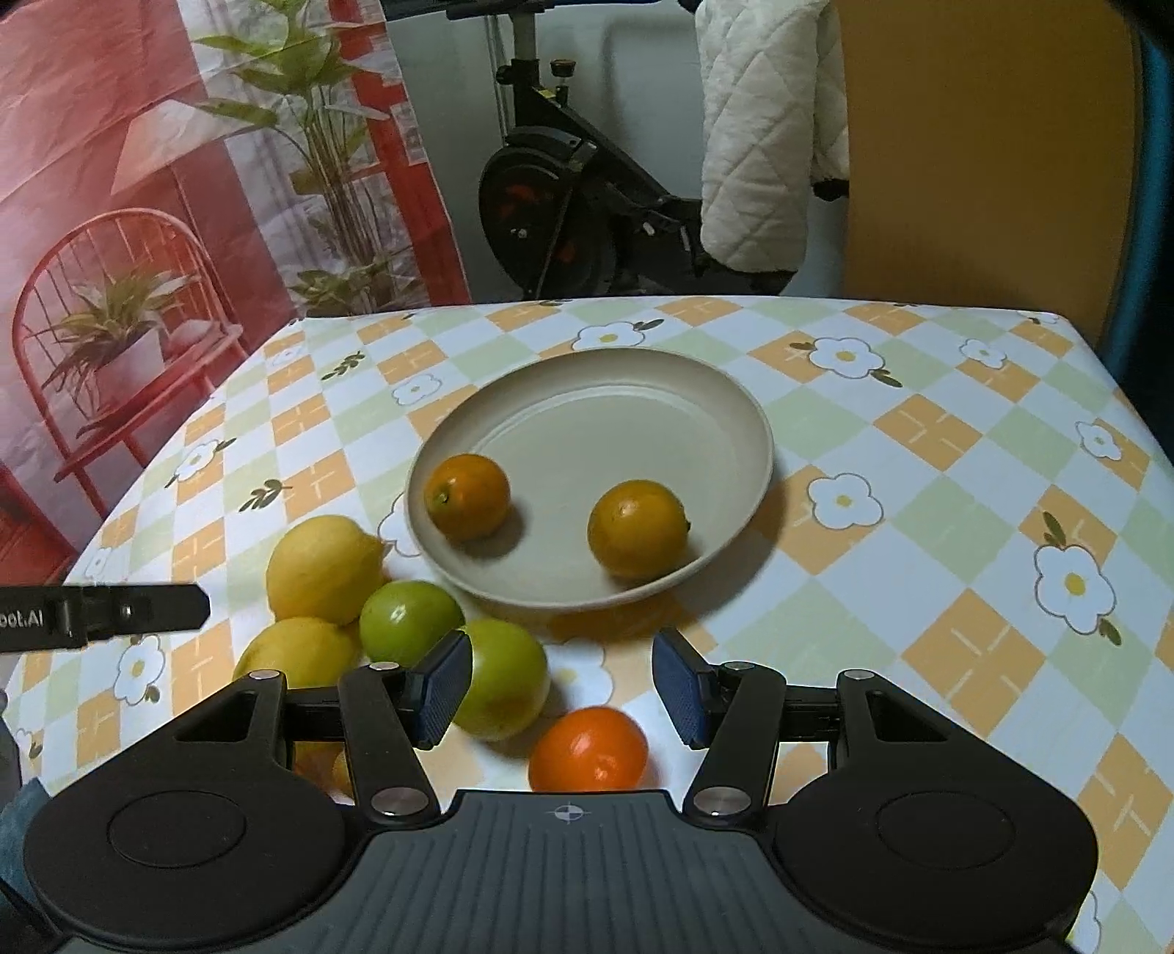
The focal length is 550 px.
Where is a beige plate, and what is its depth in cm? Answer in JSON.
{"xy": [572, 425], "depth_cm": 33.0}
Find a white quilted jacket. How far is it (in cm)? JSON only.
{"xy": [776, 124], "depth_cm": 53.1}
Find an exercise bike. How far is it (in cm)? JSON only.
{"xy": [572, 216], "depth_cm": 113.0}
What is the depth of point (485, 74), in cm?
119.0
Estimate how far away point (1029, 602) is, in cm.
18.7
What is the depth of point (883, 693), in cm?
7.7
